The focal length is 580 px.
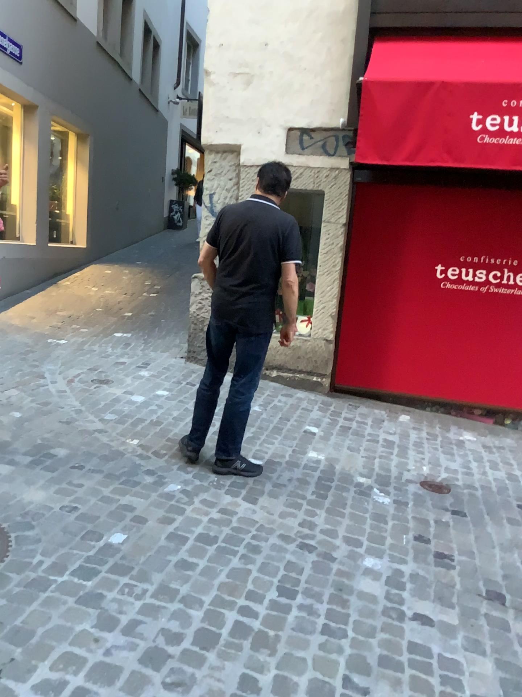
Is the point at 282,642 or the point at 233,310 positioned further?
the point at 233,310

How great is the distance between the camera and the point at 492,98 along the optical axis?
3.84m

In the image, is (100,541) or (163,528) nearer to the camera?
(100,541)

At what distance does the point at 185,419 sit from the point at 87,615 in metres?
2.15

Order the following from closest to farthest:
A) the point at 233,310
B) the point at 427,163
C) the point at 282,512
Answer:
the point at 282,512 → the point at 233,310 → the point at 427,163

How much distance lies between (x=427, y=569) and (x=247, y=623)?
0.96 metres

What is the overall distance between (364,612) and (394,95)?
10.8 ft

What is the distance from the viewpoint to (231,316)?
309 centimetres

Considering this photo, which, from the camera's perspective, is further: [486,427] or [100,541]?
[486,427]

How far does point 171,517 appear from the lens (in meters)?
2.64

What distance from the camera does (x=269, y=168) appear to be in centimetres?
297

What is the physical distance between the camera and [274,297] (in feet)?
9.93

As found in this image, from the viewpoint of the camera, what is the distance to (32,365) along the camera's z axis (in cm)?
473

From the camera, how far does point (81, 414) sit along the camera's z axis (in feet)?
12.5

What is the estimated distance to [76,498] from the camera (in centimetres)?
268

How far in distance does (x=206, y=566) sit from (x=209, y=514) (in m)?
0.45

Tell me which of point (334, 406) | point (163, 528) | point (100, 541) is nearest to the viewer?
point (100, 541)

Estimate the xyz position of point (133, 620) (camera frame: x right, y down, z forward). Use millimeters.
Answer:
(-416, 917, 1893)

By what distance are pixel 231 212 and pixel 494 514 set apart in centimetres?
218

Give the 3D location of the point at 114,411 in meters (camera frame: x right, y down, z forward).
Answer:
(-0.99, 0.48, 3.94)

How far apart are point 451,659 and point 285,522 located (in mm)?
982

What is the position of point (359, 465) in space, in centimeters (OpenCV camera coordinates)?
(62, 78, 362)

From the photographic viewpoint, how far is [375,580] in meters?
2.39
